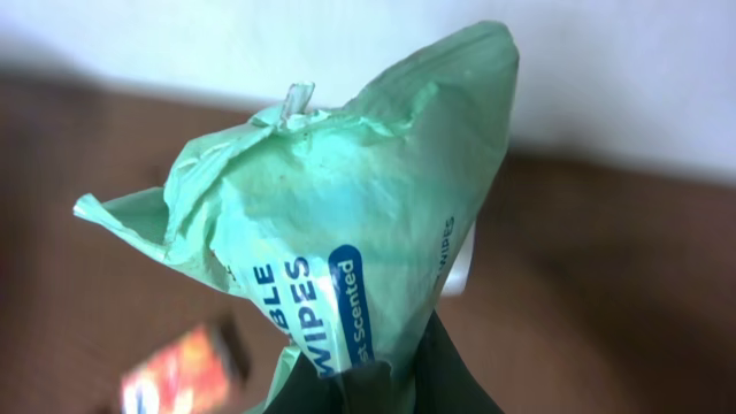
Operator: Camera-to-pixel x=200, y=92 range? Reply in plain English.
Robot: Approximately 43.1 cm.
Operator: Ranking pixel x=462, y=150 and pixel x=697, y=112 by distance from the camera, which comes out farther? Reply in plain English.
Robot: Pixel x=697, y=112, by depth.
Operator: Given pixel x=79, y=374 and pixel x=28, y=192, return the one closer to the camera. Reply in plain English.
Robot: Pixel x=79, y=374, by the look of it.
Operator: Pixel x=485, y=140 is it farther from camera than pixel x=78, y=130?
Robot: No
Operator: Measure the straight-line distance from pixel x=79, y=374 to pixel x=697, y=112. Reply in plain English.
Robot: Just about 52.3 cm.
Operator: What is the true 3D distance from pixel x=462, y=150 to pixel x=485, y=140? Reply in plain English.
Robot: It comes to 0.8 cm.
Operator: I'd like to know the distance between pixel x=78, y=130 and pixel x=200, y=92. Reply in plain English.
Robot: Close to 15.5 cm.
